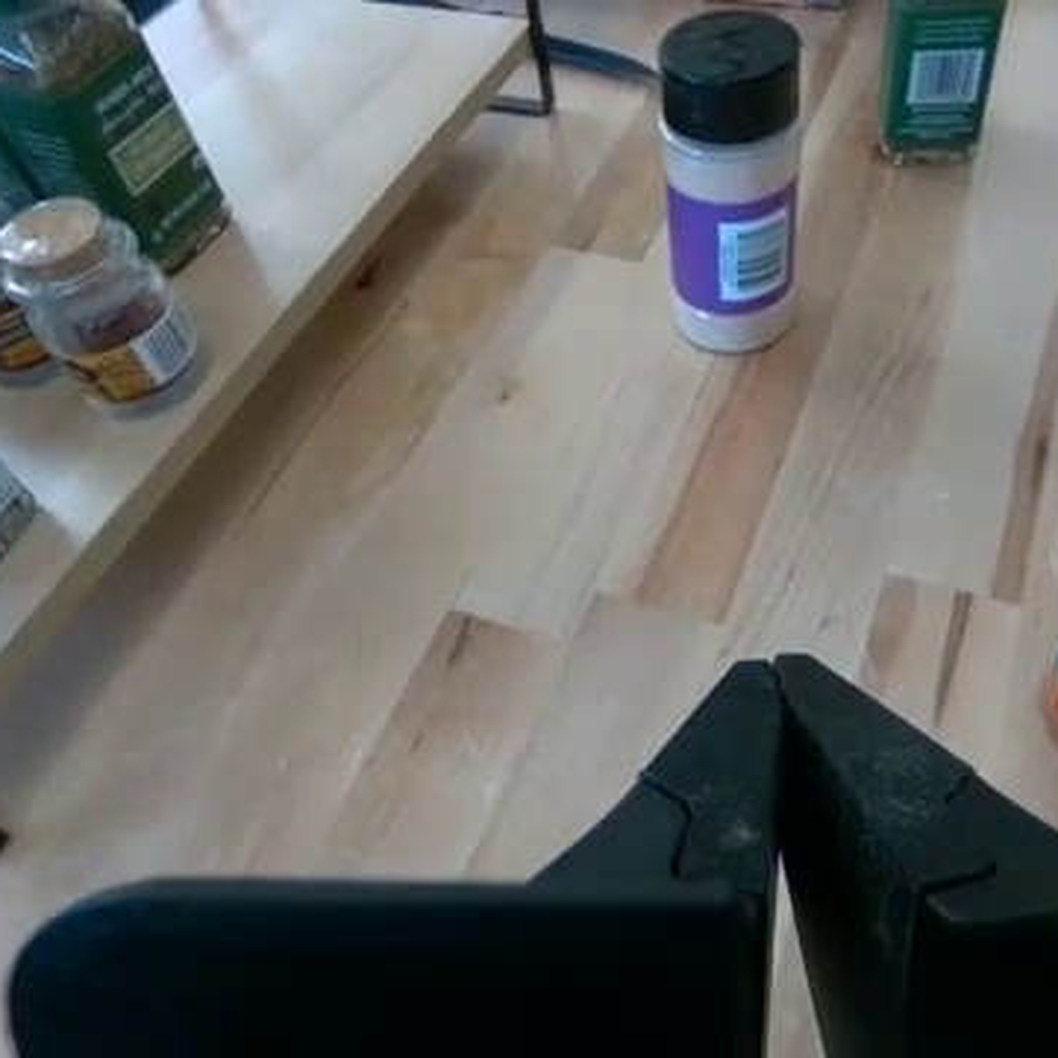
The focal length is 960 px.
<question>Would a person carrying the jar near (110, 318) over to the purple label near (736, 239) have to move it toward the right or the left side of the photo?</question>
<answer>Right</answer>
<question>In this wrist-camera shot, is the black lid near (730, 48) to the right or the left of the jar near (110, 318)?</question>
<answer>Right</answer>
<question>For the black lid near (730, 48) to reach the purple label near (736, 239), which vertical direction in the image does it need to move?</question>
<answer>Down</answer>
